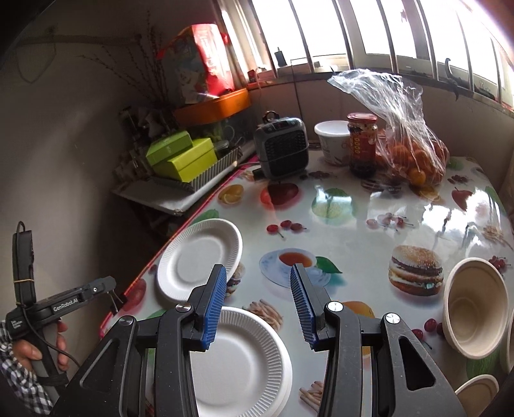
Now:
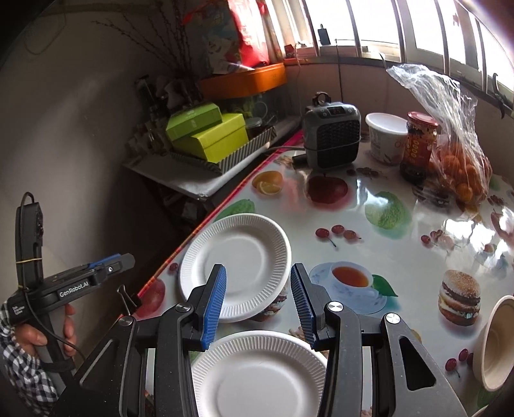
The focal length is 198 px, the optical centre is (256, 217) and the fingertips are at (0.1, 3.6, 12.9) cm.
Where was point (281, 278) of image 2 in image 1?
[233, 266]
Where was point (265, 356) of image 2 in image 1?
[222, 329]
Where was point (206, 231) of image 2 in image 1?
[178, 236]
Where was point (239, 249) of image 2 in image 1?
[203, 247]
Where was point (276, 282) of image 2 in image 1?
[229, 268]
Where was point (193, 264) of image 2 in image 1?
[168, 264]
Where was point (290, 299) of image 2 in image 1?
[244, 282]
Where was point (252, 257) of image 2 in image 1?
[213, 252]
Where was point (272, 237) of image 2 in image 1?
[229, 234]
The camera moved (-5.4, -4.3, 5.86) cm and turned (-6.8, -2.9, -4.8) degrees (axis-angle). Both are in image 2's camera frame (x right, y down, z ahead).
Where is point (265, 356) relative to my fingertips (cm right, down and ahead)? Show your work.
Match in image 1: (222, 329)
Lens distortion: too large to triangulate
Depth by eye ≈ 18.4 cm
Right of the camera ≈ 1.0 cm
Down from the camera ≈ 15.7 cm
Offset = (right, down, depth) − fingertips = (1.0, 15.7, 18.4) − (0.1, 3.6, 12.9) = (0.9, 12.1, 5.5) cm
Is that point where the fingertips would close? no
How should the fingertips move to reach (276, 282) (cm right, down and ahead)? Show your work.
Match in image 1: (229, 268)
Lens distortion: small
With the camera's turn undone = (229, 268) rotated by (6.8, 2.9, 4.8) degrees = (237, 241)
Disparity in y = 241 − 282 = -41 px
Pixels from centre = 241 − 217 = 24 px
Depth = (focal length × move down − pixels from centre × move ahead) / disparity = (198 × (-4.3) − 24 × 5.86) / (-41) = (-851.4 − 140.64) / (-41) = -992.04 / (-41) = 24.2 cm
Right of the camera ≈ 2.5 cm
Down from the camera ≈ 8.2 cm
Offset = (right, down, depth) − fingertips = (2.5, 8.2, 24.2) − (0.1, 3.6, 12.9) = (2.4, 4.6, 11.3) cm
Is that point where the fingertips would close? no
